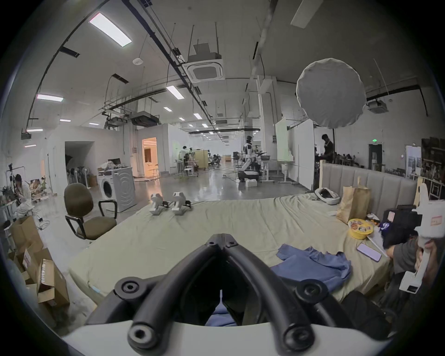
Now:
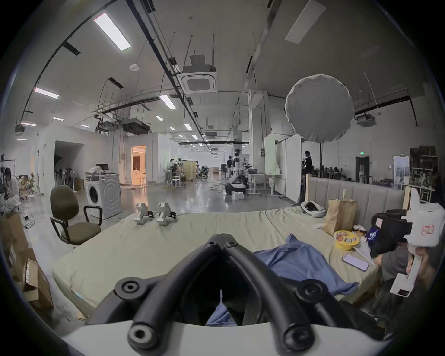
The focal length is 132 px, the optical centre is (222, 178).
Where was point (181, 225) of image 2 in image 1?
[197, 214]
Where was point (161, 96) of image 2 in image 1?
[168, 88]
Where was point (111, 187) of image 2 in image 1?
[125, 180]
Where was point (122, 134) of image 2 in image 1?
[132, 128]
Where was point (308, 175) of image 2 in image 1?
[322, 161]
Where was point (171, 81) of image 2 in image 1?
[177, 71]
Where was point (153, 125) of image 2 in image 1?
[162, 117]
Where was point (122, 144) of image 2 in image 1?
[132, 138]
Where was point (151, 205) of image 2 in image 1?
[165, 195]
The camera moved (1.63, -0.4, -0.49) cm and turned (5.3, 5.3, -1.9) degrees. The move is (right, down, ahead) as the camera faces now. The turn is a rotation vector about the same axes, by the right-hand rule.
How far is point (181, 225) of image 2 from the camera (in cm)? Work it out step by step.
Match in image 1: (197, 214)
Lens distortion: small
With the camera's turn undone = (197, 214) rotated by (-5.3, -5.3, 1.9) degrees = (182, 227)
Disparity in y = 227 - 225 = 2 px, too small to triangulate
Depth ≈ 98.2 cm
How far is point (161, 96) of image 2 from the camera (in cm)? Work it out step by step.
Match in image 1: (168, 88)
Lens distortion: too large to triangulate
Depth ≈ 362.3 cm
